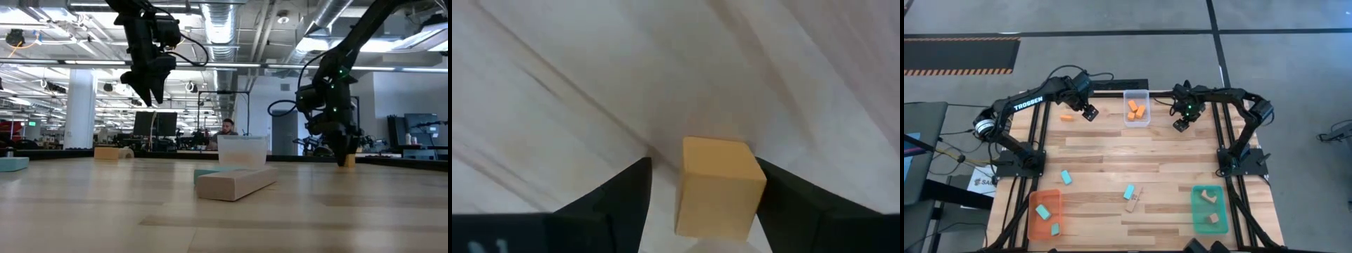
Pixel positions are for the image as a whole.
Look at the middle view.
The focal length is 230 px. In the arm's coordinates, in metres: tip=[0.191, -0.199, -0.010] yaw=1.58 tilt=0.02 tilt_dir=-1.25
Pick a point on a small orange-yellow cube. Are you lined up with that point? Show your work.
Small orange-yellow cube: pixel (719, 184)
Where the gripper would land: (700, 166)
Offset right in the image ≈ 0.005 m
Offset up in the image ≈ 0.009 m (as if seen from straight overhead; perspective puts the point's pixel below the landing spot)
Image right, in the arm's axes = (cos(yaw), sin(yaw)) = (cos(1.58), sin(1.58)) = (-0.009, 1.000)
Image up, in the arm's axes = (-sin(yaw), cos(yaw)) = (-1.000, -0.009)
Move = offset right · image right + offset up · image up = 0.005 · (-0.009, 1.000) + 0.009 · (-1.000, -0.009) = (-0.009, 0.005) m
Target = tip + move = (0.191, -0.199) + (-0.009, 0.005) = (0.182, -0.194) m
Distance to move = √((-0.009)² + 0.005²) = 0.010 m
Lined up (within 0.02 m)? 0.010 < 0.02, so yes
